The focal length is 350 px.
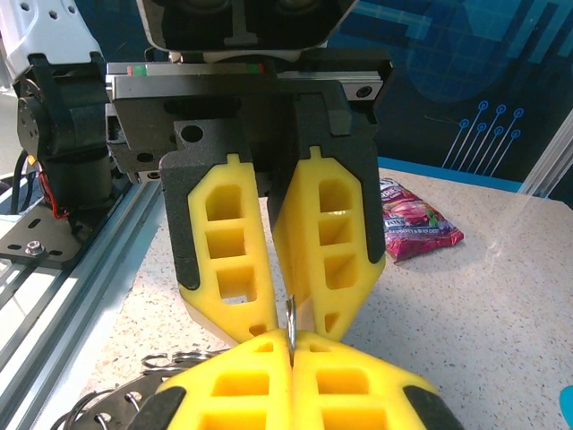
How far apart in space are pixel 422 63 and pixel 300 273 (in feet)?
2.015

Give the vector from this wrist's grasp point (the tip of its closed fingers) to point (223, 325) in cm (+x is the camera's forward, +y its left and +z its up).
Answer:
(0.3, 1.9, 0.5)

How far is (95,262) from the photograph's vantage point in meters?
0.333

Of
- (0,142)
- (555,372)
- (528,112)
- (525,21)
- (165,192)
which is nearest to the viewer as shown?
(165,192)

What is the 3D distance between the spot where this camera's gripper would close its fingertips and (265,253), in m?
0.027

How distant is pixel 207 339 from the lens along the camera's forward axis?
0.287 metres

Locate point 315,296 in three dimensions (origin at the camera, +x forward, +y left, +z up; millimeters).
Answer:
(103, -8, -23)

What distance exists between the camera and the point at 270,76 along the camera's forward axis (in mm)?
114

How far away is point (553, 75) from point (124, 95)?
0.766 m

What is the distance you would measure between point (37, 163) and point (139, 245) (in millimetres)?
120

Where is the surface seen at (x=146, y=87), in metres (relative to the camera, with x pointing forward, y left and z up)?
(0.103, 0.042, 0.039)

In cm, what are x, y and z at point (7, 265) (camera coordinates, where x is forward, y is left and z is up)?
(30.4, 24.5, -4.1)

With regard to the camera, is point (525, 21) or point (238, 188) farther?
point (525, 21)

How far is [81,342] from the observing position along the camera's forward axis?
0.879ft

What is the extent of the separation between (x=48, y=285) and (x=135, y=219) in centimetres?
12.0

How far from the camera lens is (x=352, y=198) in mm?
110

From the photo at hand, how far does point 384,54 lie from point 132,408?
253 millimetres

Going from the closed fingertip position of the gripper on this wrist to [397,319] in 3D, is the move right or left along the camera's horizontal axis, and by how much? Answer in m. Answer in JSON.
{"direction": "right", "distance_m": 0.107}

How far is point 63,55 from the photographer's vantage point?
0.946 feet

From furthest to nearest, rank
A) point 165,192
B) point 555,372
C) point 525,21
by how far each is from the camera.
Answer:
1. point 525,21
2. point 555,372
3. point 165,192

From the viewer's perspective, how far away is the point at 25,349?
252 mm

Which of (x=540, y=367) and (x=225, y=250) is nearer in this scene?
(x=225, y=250)

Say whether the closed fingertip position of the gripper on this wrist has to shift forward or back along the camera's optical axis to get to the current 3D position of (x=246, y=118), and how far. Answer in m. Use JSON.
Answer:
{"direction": "forward", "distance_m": 0.022}

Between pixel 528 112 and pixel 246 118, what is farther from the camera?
pixel 528 112

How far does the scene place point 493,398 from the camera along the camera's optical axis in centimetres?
29.6

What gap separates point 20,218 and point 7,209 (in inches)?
0.99

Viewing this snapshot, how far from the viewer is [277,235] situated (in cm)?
14.5
